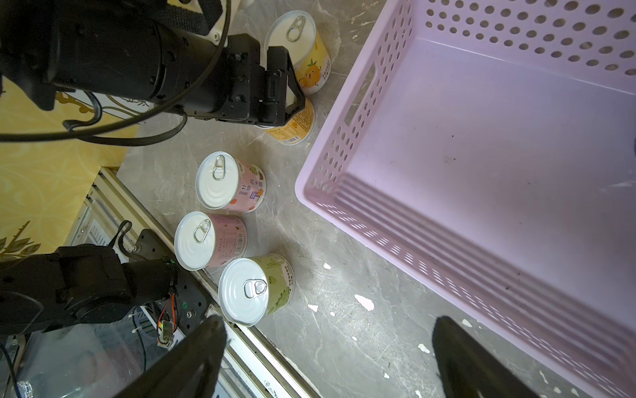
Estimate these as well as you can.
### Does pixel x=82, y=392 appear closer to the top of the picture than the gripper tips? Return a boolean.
False.

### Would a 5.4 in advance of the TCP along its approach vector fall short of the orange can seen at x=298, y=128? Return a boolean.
True

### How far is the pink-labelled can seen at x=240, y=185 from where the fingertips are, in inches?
About 9.5 in.

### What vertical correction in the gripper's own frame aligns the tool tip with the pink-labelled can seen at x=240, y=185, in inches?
Down 1.2 in.

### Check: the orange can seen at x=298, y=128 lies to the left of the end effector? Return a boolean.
True

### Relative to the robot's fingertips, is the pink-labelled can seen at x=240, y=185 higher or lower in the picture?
Higher.

